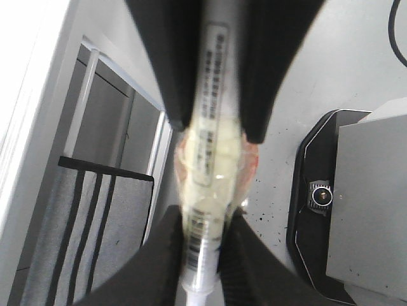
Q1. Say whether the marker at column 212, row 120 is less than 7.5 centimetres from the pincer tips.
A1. Yes.

